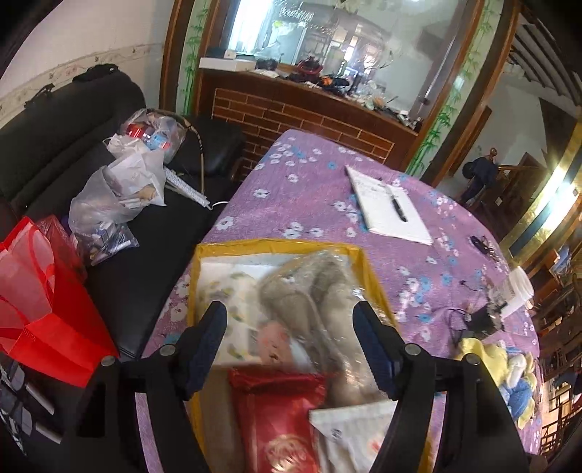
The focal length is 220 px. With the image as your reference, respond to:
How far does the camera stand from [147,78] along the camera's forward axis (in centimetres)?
89.8

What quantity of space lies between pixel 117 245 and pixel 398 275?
2.350 ft

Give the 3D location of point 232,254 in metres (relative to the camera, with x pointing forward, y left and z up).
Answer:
(0.225, 0.059, -0.010)

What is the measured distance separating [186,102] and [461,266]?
159.7cm

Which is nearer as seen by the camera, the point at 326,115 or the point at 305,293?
the point at 305,293

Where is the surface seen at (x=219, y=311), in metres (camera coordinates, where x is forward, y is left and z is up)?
(0.101, 0.034, -0.032)

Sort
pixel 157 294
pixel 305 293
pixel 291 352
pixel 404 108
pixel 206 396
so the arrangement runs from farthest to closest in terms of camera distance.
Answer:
1. pixel 404 108
2. pixel 157 294
3. pixel 305 293
4. pixel 291 352
5. pixel 206 396

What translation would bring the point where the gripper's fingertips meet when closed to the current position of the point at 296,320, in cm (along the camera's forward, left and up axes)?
(6.2, -0.6, -3.3)

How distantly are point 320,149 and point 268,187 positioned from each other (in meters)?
0.246

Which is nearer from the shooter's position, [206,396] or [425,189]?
[206,396]

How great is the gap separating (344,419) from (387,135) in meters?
1.203

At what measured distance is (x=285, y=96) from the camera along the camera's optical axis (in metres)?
0.916

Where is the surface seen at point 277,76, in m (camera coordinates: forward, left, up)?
(0.883, 0.063, 0.839)

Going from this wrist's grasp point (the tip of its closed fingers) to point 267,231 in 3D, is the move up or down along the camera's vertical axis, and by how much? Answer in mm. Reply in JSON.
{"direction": "up", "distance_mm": 53}

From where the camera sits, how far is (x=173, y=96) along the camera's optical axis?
1.058 metres

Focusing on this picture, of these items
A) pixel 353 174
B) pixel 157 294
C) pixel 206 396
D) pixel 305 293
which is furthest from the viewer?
pixel 157 294

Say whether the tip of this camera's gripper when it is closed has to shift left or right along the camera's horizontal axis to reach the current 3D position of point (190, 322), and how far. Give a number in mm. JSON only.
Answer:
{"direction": "left", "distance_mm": 79}

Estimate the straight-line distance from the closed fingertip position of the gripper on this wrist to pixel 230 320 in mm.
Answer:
57

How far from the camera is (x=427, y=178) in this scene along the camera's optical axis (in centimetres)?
121.6

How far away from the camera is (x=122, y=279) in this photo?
492mm

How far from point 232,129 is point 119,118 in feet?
1.947

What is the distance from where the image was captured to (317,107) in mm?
929

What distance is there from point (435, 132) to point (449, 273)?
45.62 inches

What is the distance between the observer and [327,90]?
0.908 m

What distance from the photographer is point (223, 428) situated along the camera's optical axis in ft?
0.398

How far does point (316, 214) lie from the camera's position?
349 millimetres

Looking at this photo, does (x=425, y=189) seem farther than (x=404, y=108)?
No
